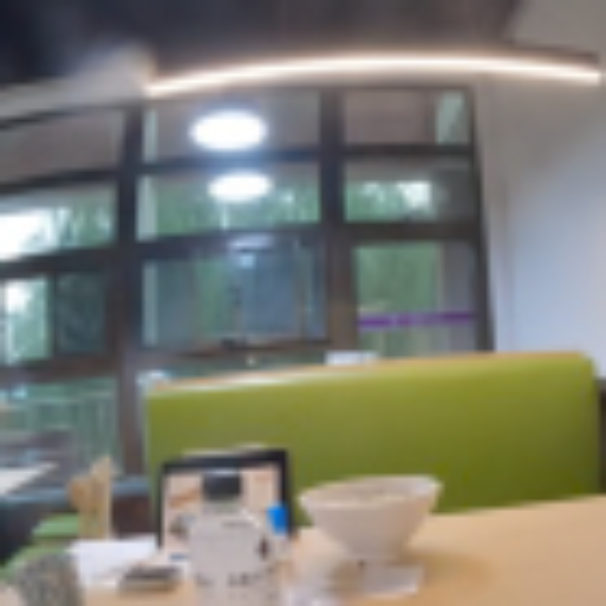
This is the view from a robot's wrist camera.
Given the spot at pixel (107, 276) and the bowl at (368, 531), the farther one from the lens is the spot at pixel (107, 276).
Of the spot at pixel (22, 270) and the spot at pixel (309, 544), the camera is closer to the spot at pixel (309, 544).
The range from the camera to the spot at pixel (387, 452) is 145 cm.
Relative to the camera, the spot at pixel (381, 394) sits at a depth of 148 cm.
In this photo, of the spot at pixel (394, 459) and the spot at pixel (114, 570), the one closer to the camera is the spot at pixel (114, 570).
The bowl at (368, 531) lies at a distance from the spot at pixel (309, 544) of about 20 cm.
